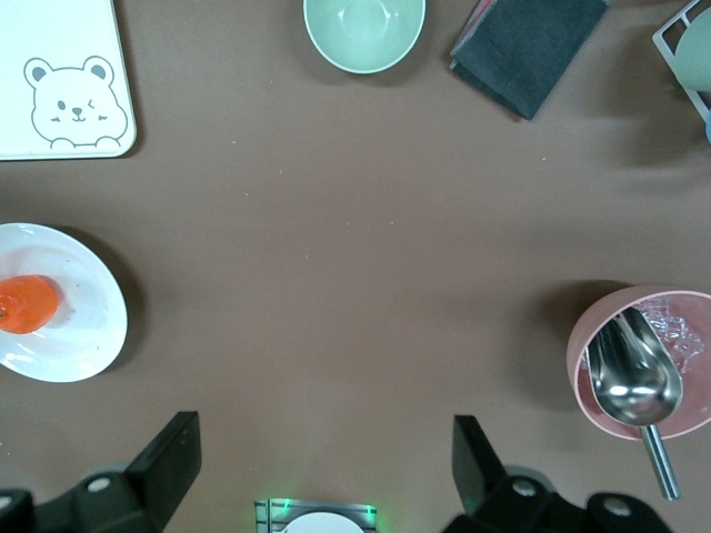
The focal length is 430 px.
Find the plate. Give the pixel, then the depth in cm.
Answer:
(83, 345), 59.1 cm

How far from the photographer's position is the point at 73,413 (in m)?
0.65

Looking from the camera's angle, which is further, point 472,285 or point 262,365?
point 262,365

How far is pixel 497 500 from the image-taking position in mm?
101

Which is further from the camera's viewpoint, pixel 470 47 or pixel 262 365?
pixel 262 365

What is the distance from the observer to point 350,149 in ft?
1.69

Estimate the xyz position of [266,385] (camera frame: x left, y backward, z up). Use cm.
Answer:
(13.4, -62.2, -17.0)

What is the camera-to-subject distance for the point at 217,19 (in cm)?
47.4

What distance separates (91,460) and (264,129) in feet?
1.92

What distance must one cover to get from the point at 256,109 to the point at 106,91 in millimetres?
176

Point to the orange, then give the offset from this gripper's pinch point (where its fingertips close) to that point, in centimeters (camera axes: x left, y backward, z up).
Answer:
(24,303), offset (40.3, -36.5, 1.6)

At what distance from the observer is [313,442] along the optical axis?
0.65m

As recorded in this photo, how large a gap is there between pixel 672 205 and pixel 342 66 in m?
0.43

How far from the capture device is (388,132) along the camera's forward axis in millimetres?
507

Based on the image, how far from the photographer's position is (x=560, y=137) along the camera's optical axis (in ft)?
1.65

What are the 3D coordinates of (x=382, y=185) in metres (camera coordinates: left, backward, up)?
(-0.030, -0.527, 0.101)

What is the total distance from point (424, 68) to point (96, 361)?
568 mm

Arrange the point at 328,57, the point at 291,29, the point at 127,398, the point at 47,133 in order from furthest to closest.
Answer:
the point at 127,398 → the point at 47,133 → the point at 291,29 → the point at 328,57

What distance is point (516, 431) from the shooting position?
63.5cm
